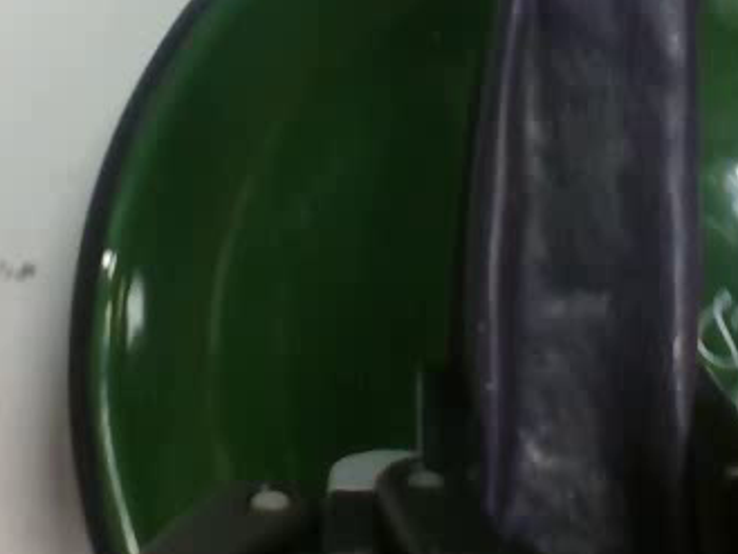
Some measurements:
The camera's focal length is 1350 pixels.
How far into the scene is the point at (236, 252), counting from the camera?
25.6 centimetres

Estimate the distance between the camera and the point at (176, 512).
24.0 centimetres

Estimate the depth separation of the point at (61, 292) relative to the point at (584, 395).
10.1 centimetres

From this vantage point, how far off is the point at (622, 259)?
16.9 centimetres

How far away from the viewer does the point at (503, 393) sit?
16.9 centimetres

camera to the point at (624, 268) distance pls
16.9 centimetres

